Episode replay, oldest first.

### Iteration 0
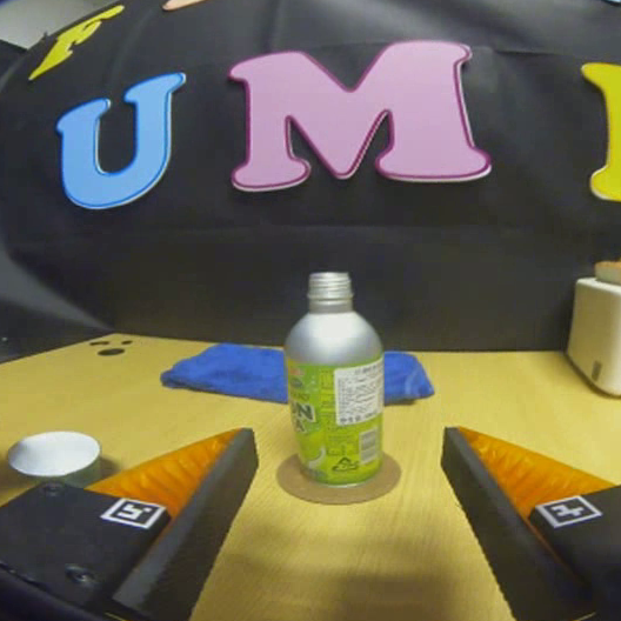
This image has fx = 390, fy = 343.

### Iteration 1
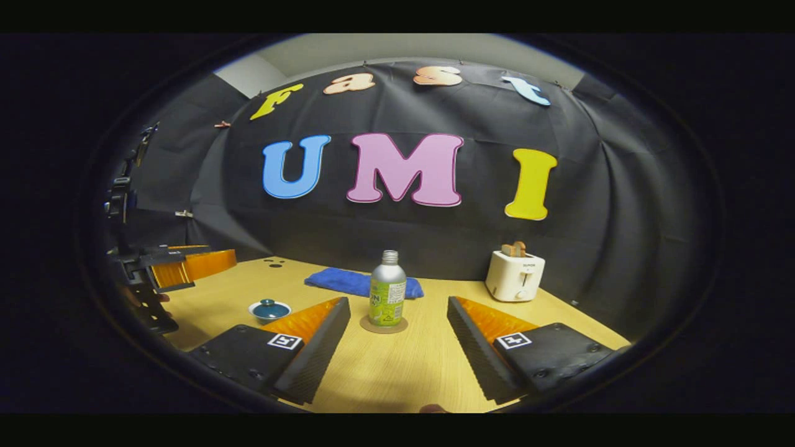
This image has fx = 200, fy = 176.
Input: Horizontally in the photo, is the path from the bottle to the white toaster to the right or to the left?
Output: Right
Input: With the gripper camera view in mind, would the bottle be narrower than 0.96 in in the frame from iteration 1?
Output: No
